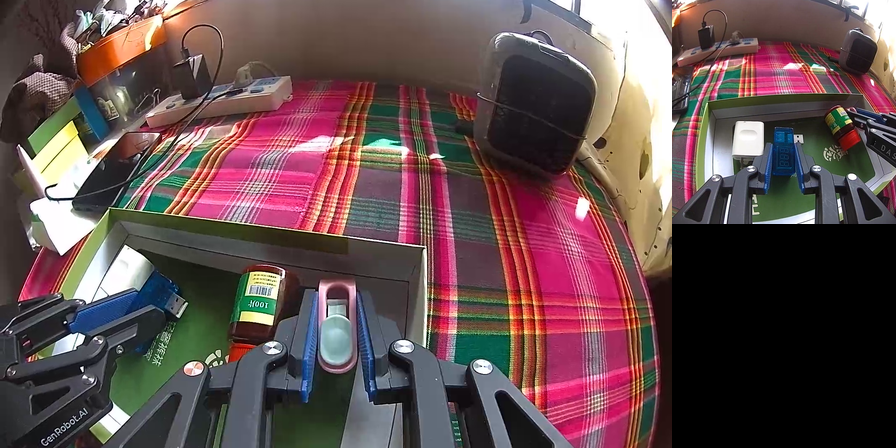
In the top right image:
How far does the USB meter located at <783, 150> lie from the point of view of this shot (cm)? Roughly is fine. 11 centimeters.
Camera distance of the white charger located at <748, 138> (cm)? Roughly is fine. 11 centimeters.
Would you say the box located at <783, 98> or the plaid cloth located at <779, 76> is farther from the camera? The plaid cloth.
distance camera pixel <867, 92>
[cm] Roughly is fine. 26 centimeters.
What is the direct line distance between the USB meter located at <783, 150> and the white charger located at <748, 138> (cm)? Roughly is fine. 4 centimeters.
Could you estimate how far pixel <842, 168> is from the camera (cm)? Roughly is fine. 12 centimeters.
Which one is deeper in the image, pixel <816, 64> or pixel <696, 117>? Pixel <816, 64>.
